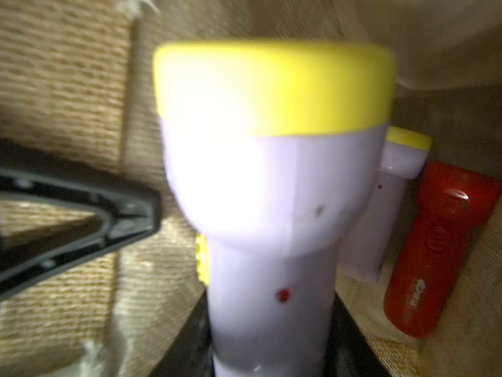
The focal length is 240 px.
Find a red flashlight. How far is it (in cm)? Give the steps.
Position in the image: (457, 194)
Edges: (410, 335), (466, 170)
Size in pixels = √((466 - 410)² + (335 - 170)²) = 174 px
Physical size ≈ 12.1 cm
Depth = focal length × physical size / size in pixels = 240 × 12.1 / 174 = 16.7 cm
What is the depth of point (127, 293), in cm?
8.6
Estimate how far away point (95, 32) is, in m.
0.06
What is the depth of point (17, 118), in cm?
5.9
